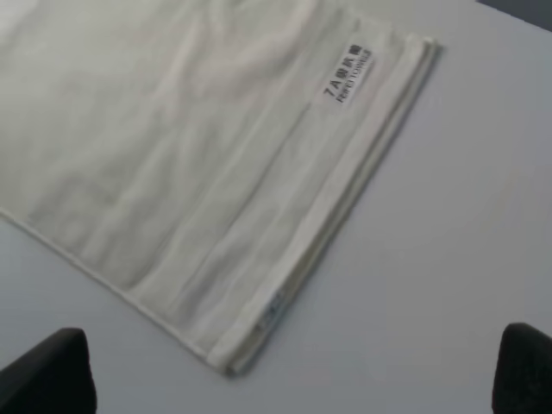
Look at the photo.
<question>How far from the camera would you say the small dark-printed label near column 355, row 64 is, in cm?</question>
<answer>49.0 centimeters</answer>
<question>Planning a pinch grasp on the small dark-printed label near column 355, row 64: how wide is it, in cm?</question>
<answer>2.7 centimeters</answer>
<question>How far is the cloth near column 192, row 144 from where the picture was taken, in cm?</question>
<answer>46.8 centimeters</answer>
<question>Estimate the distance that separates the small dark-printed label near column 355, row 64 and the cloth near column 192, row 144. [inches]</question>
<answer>6.6 inches</answer>
